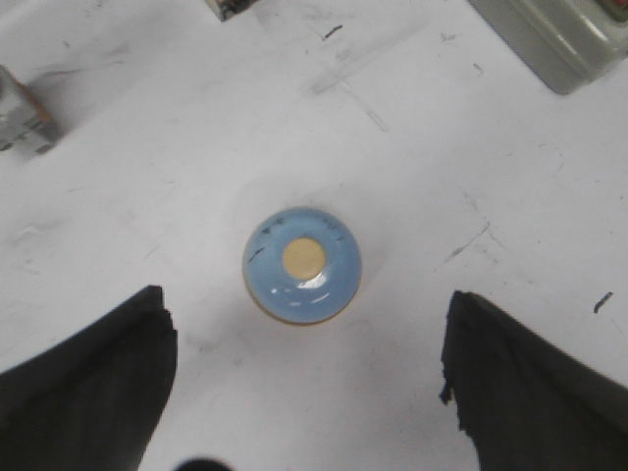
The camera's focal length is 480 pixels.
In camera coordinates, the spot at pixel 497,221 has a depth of 26.5 centimeters.
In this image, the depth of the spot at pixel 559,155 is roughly 27.3 centimeters.
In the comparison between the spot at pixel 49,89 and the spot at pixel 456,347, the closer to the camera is the spot at pixel 456,347.
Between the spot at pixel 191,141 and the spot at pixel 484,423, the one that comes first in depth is the spot at pixel 484,423.
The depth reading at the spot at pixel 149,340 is 9.9 centimeters.
